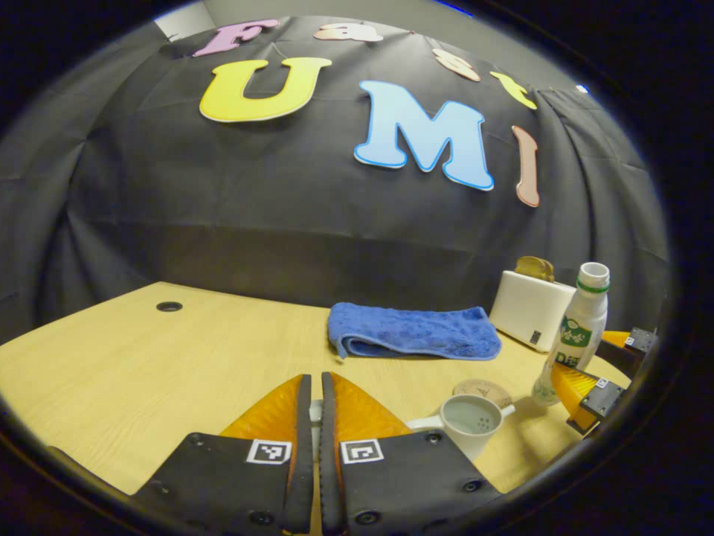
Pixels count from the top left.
Distance of the black cloth wall located at (253, 200) from the lens?
A. 12.3 cm B. 49.7 cm C. 24.8 cm
B

which is nearer, the folded blue towel located at (414, 330) or pixel (166, 329)
A. the folded blue towel located at (414, 330) B. pixel (166, 329)
B

What is the depth value of pixel (282, 269)?
A. 35.8 cm B. 55.0 cm
B

What's the camera's distance to pixel (458, 114)?
A. 32.6 cm B. 50.7 cm
B

What is the distance between the camera and pixel (291, 372)?
A. 52.0 cm B. 28.7 cm
B

What is the direct line distance between the black cloth wall located at (253, 200) and pixel (166, 329)?
A. 70.5 cm B. 36.8 cm
B

For this image, determine the depth of pixel (165, 241).
A. 47.0 cm B. 97.3 cm
A

Distance from the folded blue towel located at (414, 330) to pixel (458, 114)?
A. 15.5 cm B. 41.0 cm C. 25.2 cm D. 66.6 cm
D

